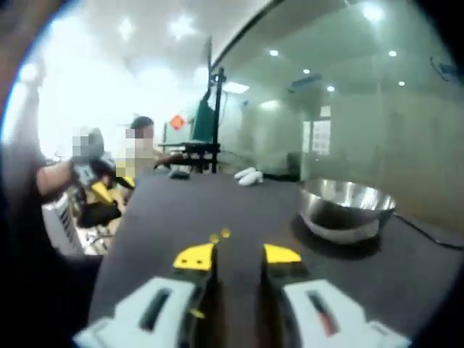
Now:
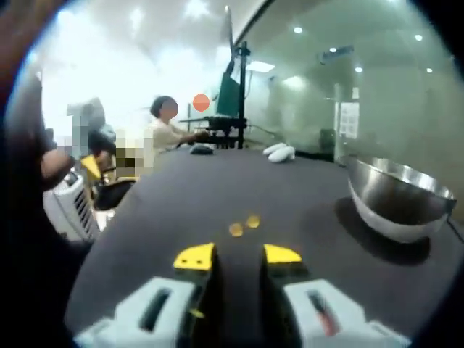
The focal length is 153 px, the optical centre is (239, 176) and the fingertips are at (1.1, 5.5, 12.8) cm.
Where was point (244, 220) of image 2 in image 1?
[219, 231]
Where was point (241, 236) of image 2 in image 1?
[218, 244]
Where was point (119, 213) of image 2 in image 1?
[120, 226]
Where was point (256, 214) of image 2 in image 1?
[228, 227]
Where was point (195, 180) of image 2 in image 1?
[178, 202]
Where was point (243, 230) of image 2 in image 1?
[219, 238]
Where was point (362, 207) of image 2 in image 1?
[308, 223]
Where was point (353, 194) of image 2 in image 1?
[302, 211]
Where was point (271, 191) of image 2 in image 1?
[240, 211]
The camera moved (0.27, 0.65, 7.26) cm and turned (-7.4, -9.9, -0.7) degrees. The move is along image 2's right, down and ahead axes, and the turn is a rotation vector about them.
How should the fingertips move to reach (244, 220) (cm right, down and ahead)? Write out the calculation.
Same point in image 1: (219, 231)
Lens distortion: too large to triangulate
Depth ≈ 18.9 cm
Right of the camera ≈ 0.7 cm
Down from the camera ≈ 5.7 cm
Offset = (right, down, depth) − fingertips = (0.7, 5.7, 18.9) − (1.1, 5.5, 12.8) = (-0.4, 0.2, 6.1) cm
Would closing now pinch that exact spot? no
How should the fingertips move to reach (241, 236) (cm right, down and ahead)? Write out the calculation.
Same point in image 1: (218, 244)
Lens distortion: too large to triangulate
Depth ≈ 15.9 cm
Right of the camera ≈ 0.3 cm
Down from the camera ≈ 6.7 cm
Offset = (right, down, depth) − fingertips = (0.3, 6.7, 15.9) − (1.1, 5.5, 12.8) = (-0.8, 1.2, 3.1) cm
Would closing now pinch that exact spot? no
